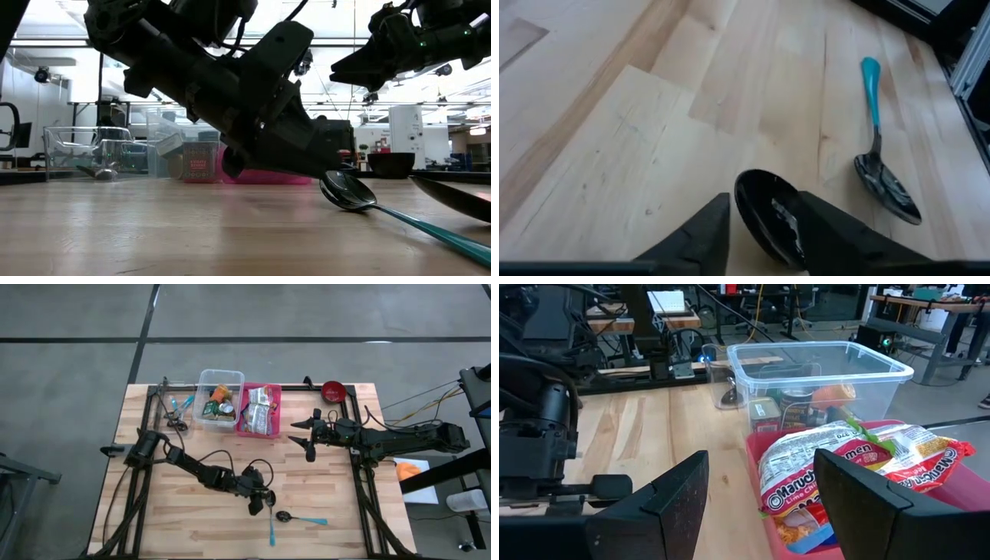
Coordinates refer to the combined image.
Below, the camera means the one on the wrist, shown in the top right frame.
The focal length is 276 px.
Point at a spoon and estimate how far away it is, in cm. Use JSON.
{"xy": [770, 219], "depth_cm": 11.7}
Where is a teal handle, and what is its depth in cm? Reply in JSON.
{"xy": [871, 84], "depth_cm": 25.4}
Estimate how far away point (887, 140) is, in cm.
22.2
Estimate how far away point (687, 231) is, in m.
0.072
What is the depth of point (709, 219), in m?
0.080
